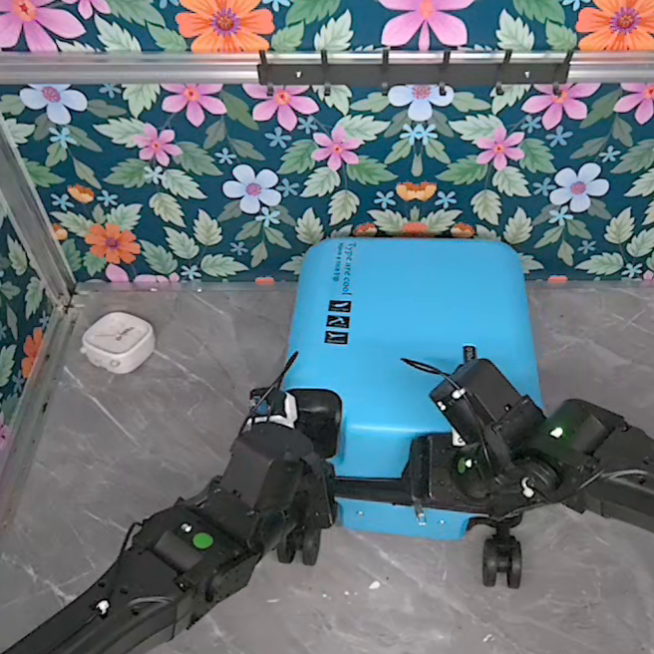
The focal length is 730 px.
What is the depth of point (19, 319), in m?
1.146
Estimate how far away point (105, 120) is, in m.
1.015
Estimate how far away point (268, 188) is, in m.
1.111
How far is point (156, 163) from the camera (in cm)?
107.6
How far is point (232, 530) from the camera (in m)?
0.610
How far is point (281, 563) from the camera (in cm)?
89.7
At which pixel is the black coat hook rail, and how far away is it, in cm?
(386, 74), 93.2 cm
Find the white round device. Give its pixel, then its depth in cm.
(119, 342), 110.2 cm
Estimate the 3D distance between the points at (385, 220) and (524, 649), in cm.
65.3
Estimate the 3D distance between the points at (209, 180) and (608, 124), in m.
0.587
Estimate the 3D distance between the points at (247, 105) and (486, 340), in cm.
46.6
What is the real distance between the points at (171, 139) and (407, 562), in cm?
66.9
